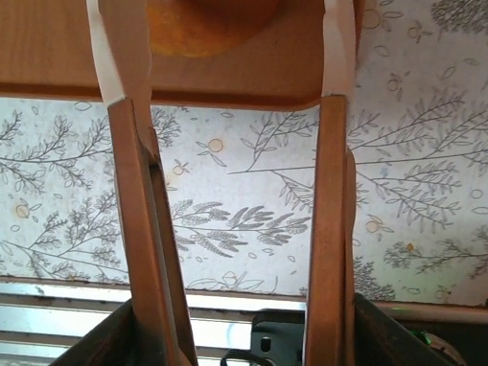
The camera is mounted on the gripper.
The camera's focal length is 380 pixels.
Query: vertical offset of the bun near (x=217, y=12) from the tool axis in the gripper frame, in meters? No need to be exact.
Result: up by 0.07 metres
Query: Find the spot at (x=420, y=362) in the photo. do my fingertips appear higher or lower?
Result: higher
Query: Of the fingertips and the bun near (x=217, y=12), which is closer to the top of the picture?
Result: the bun near (x=217, y=12)
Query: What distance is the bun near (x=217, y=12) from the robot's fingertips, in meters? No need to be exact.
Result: around 0.15 metres
